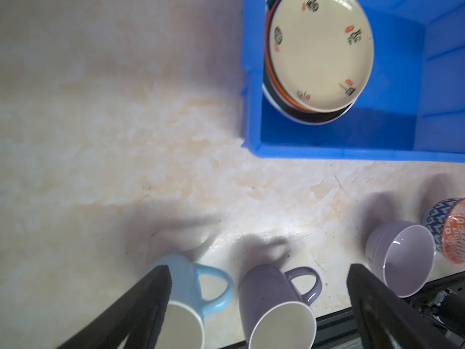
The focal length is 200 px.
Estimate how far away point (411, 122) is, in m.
0.371
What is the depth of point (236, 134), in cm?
27.8
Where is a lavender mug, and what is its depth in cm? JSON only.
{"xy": [278, 320], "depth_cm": 25.8}
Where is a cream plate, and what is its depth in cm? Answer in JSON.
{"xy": [321, 44], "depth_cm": 27.3}
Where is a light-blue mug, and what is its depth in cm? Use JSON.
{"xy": [183, 333], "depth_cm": 18.2}
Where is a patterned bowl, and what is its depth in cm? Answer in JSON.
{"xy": [458, 224], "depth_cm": 40.3}
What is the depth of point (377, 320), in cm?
7.7
